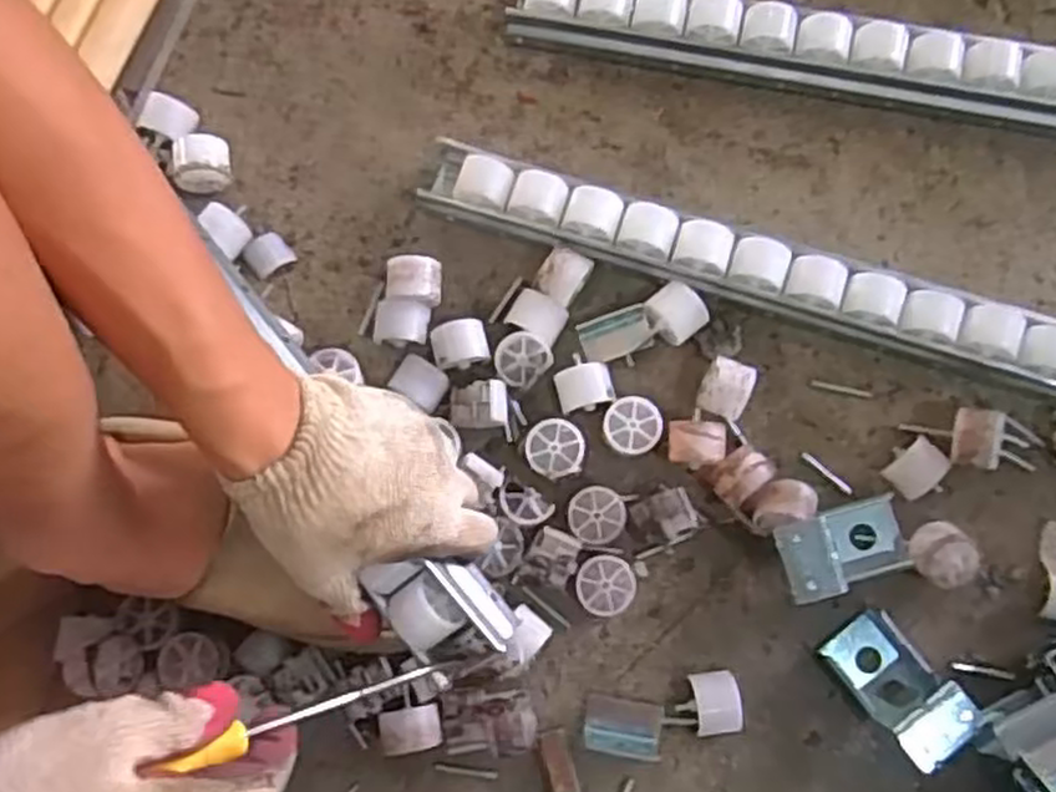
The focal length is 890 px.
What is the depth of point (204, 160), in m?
0.576
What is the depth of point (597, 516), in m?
0.534
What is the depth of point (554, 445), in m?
0.544
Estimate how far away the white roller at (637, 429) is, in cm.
55.7
